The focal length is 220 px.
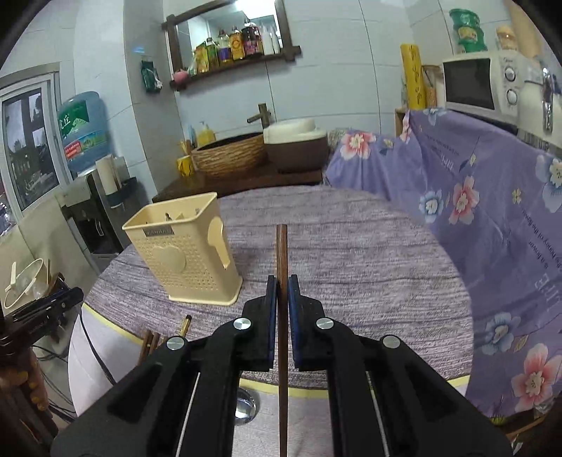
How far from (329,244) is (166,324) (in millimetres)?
315

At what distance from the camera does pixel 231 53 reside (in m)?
0.838

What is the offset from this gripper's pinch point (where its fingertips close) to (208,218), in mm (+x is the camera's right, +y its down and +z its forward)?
(-89, -46, 122)

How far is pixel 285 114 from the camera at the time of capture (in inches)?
42.56

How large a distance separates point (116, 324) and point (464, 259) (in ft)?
2.834

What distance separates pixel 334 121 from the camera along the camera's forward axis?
1074 millimetres

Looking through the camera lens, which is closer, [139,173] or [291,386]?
[291,386]

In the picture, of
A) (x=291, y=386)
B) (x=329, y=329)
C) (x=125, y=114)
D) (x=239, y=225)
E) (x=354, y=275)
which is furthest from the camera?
(x=125, y=114)

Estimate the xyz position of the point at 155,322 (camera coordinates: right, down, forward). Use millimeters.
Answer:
(-207, 157, 285)

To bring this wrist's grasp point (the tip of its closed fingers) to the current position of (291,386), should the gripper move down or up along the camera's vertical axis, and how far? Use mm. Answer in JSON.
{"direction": "down", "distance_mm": 136}

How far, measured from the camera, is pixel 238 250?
0.424 m

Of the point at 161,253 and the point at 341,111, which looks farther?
the point at 341,111

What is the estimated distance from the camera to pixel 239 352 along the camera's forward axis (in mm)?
64

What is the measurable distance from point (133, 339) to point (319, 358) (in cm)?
34.9

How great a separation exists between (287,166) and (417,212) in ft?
1.729

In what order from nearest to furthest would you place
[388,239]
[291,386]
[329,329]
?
[329,329] → [291,386] → [388,239]

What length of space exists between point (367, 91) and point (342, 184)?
679 mm

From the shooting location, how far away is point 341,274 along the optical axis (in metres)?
0.320

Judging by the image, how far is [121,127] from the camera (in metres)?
0.770

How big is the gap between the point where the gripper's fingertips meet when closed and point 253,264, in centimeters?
25.5

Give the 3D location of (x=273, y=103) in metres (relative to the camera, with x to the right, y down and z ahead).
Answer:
(-0.048, -0.677, 1.051)

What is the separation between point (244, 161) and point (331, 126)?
0.575 meters

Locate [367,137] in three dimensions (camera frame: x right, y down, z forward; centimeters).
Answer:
(30.7, -32.2, 68.9)

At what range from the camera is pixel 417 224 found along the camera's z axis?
37.4 centimetres

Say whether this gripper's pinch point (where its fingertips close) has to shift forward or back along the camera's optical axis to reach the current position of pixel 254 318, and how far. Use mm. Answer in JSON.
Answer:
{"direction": "back", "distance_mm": 50}

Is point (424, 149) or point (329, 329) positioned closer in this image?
point (329, 329)

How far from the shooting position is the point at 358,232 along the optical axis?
1.309 feet
